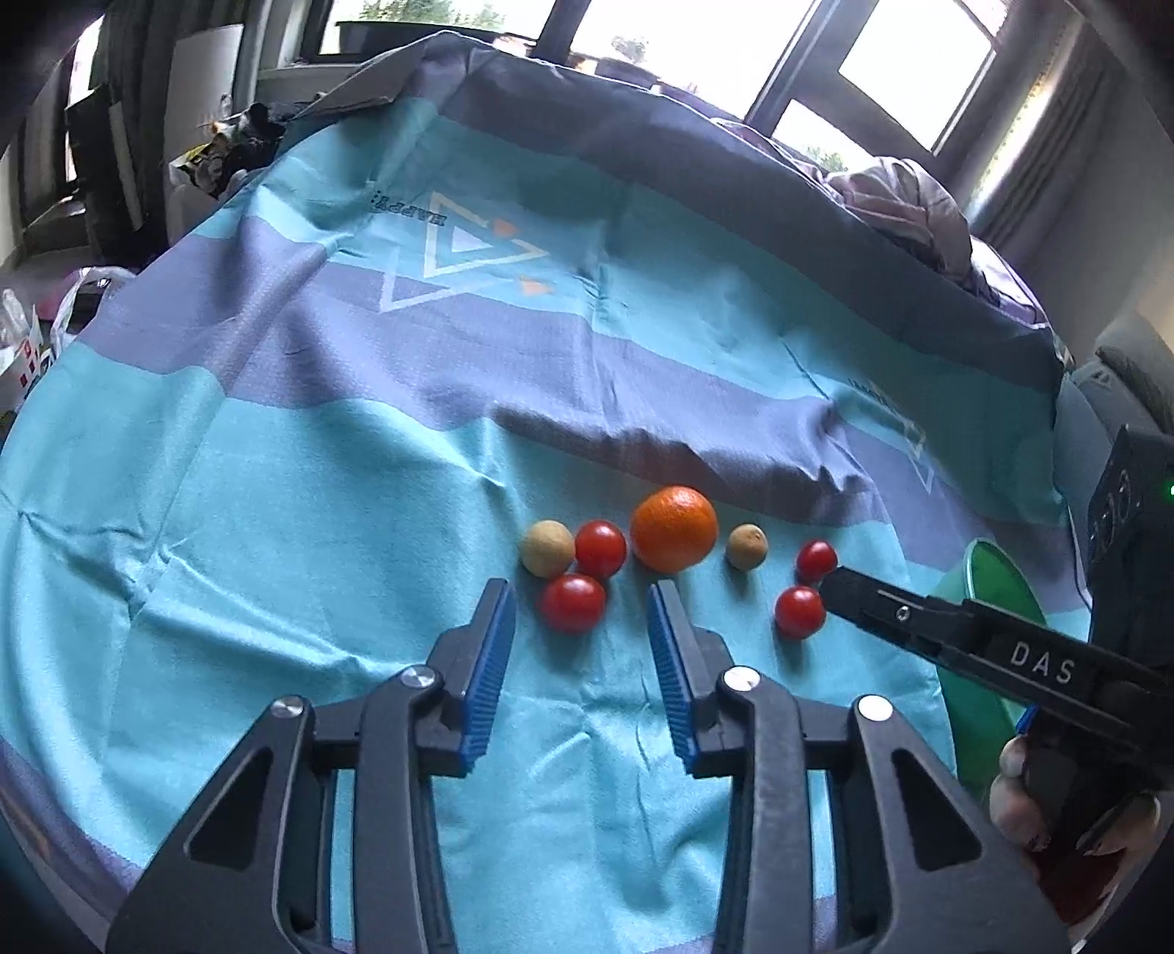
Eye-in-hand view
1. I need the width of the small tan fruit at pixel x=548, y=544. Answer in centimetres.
roughly 2.4cm
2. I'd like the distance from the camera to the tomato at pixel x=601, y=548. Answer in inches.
roughly 8.3in
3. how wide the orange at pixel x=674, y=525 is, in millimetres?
roughly 45mm
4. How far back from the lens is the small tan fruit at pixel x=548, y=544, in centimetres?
roughly 20.1cm
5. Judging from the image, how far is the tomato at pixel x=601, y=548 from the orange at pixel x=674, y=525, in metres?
roughly 0.037m
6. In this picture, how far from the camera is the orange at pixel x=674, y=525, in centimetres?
roughly 21.3cm
